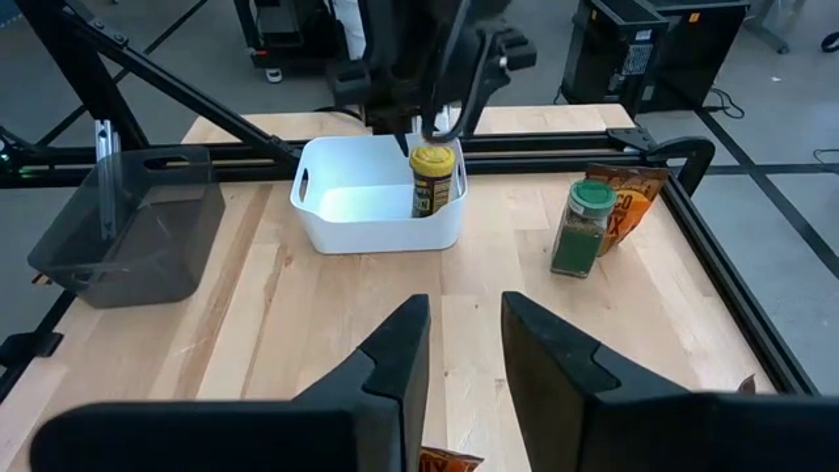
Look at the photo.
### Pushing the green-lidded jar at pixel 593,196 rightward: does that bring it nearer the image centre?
No.

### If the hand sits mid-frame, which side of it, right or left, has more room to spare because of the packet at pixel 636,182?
Left.

